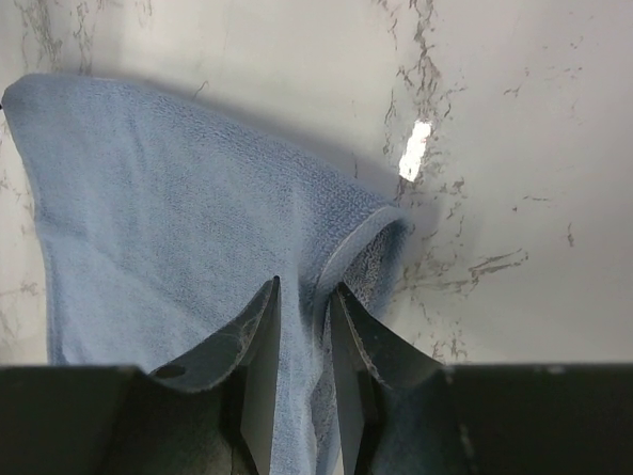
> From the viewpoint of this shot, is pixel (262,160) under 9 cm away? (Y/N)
N
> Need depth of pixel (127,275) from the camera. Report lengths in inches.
9.8 in
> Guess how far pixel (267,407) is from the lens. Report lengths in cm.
11.4 cm
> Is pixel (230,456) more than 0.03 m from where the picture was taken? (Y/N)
Y
